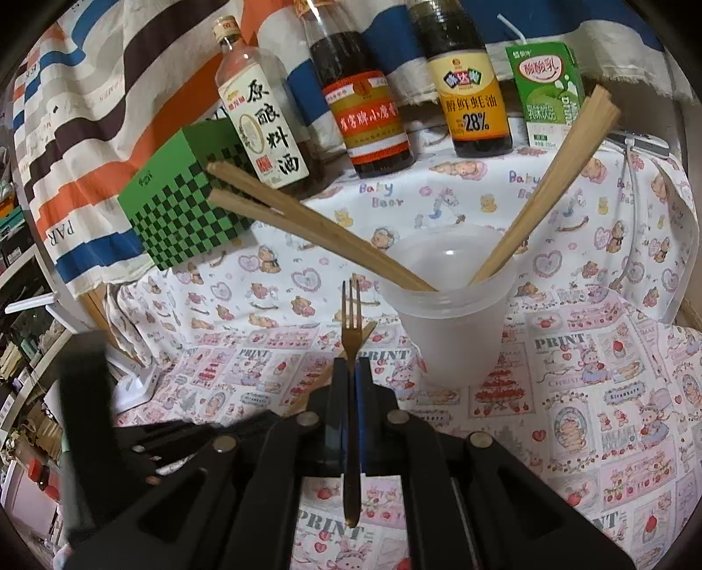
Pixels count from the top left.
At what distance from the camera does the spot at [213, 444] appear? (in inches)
2.5 in or so.

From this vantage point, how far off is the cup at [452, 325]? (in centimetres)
Looks like 15.0 cm.

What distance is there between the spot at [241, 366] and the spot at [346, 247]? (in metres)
~0.251 m

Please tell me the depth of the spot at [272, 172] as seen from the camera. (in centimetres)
Estimated at 25.5 cm.

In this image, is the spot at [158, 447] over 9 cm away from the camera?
yes

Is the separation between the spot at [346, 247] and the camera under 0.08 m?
no

